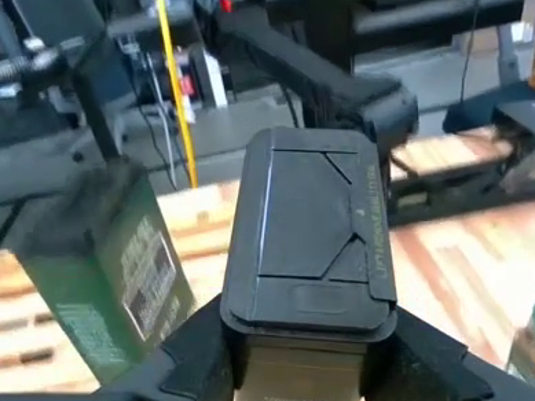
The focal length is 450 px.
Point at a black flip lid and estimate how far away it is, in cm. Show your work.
Pixel: (311, 278)
Edges: (234, 228), (387, 235)
Size in pixels = sqrt((387 - 234)**2 + (235 - 228)**2) = 153 px
True size ~ 3.2 cm
Depth = focal length * true size / size in pixels = 450 * 3.2 / 153 = 9.4 cm
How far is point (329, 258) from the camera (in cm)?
8.9
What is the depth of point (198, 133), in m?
2.82
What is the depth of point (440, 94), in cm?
248.0
